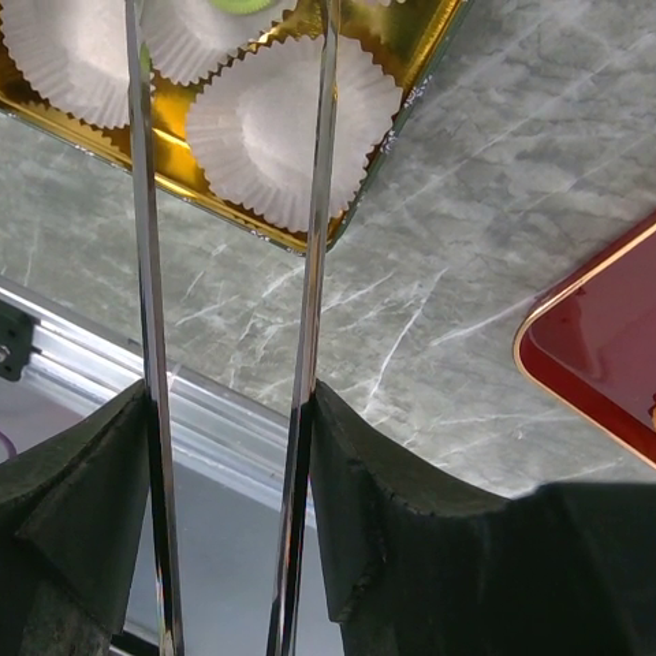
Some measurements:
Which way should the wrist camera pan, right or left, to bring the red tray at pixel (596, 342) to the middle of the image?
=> right
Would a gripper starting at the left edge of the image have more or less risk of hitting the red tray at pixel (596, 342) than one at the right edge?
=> less
